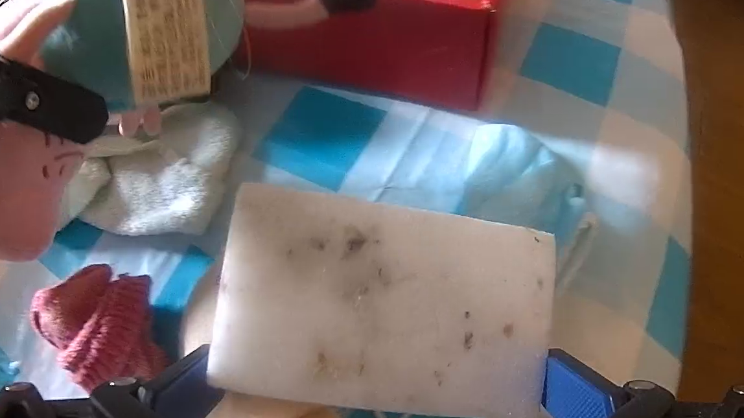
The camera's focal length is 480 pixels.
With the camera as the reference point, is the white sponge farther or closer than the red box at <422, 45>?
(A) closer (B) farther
(A)
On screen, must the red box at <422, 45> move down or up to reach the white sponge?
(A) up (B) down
(B)
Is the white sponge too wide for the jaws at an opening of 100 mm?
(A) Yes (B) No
(B)
